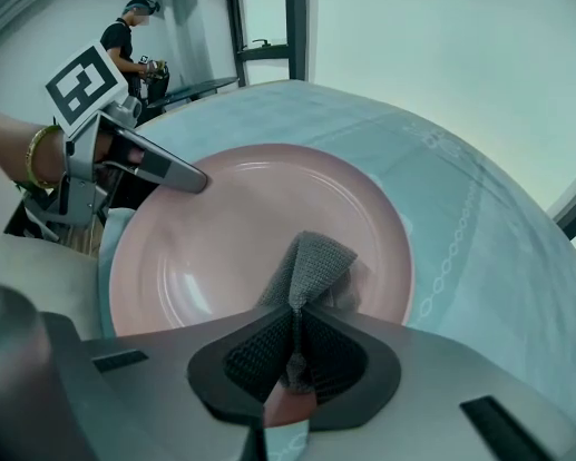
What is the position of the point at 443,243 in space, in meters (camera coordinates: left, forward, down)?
(-0.170, 0.142, 0.016)

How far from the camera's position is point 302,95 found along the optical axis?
45.2cm

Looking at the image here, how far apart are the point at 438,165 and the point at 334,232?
0.26 meters

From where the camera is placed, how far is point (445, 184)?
193mm

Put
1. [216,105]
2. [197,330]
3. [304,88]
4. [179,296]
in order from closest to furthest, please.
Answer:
[197,330]
[179,296]
[216,105]
[304,88]

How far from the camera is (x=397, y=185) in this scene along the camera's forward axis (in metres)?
0.20

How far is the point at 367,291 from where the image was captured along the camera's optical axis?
11.5 centimetres

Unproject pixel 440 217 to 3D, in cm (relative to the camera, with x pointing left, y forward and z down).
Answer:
(-18.6, 16.1, -1.4)

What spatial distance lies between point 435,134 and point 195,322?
56.7 cm

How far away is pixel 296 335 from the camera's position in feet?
0.33

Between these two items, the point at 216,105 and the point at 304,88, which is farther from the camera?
the point at 304,88

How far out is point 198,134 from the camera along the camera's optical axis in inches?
12.53

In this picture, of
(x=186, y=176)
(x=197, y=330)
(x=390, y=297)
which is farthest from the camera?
(x=186, y=176)

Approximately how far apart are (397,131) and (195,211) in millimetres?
405

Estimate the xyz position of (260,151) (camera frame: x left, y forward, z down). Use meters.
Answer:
(0.036, 0.200, -0.099)

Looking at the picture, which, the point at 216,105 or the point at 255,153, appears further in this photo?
the point at 216,105

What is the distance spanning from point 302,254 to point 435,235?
156 mm

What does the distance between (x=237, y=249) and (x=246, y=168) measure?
110 mm

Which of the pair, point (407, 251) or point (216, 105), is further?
point (216, 105)

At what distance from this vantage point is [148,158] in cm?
12.8

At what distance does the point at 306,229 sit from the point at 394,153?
224mm

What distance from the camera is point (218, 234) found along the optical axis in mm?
167

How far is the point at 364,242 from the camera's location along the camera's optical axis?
139 mm
